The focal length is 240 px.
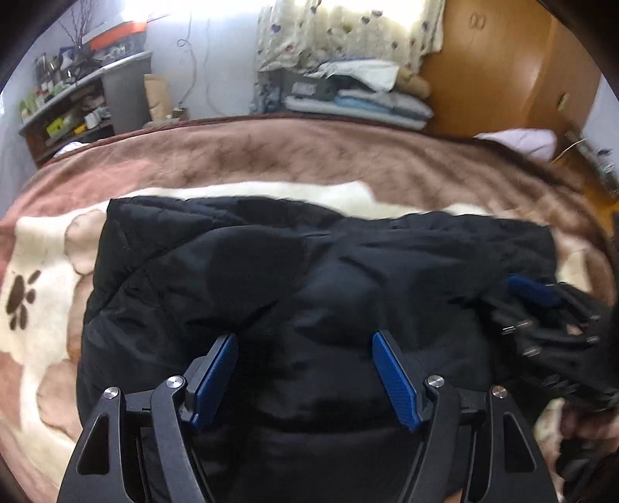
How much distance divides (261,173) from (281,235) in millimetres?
273

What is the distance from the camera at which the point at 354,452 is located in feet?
0.291

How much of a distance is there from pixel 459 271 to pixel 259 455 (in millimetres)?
154

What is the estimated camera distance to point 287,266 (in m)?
0.129

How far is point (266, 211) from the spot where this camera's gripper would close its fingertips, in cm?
8.2

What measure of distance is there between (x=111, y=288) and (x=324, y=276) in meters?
0.144

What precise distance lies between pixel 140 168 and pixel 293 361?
45.3 centimetres

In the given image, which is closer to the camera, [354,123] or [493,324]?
[493,324]

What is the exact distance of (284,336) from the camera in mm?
120

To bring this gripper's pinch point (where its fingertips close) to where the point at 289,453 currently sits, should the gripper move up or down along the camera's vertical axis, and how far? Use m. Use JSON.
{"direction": "down", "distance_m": 0.054}

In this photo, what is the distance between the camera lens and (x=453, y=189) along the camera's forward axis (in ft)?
1.299

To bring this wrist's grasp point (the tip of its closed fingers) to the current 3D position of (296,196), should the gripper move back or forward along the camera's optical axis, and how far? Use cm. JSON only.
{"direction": "forward", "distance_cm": 21.0}

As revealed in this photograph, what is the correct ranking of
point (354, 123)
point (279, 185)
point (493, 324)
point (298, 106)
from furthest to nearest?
point (298, 106), point (354, 123), point (279, 185), point (493, 324)

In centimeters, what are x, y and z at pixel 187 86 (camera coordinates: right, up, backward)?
(-64.8, 100.2, -88.5)

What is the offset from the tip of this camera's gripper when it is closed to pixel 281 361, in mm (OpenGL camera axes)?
(-13, -12, 14)

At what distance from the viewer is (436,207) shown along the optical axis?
14.29 inches

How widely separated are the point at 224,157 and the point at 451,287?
0.393 metres

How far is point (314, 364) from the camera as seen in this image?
11.4 cm

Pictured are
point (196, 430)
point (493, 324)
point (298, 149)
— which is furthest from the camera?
point (298, 149)

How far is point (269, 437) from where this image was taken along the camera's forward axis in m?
0.097

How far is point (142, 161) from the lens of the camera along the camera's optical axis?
1.171ft

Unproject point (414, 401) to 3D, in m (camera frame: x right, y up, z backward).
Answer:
(0.036, -0.044, -0.066)

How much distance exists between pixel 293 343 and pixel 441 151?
60.5 centimetres

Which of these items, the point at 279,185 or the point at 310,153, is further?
the point at 310,153

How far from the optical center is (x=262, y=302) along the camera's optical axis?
122 mm

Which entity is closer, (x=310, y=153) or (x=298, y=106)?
(x=310, y=153)

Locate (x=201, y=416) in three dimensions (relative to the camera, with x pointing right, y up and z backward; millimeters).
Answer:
(-35, -49, -63)
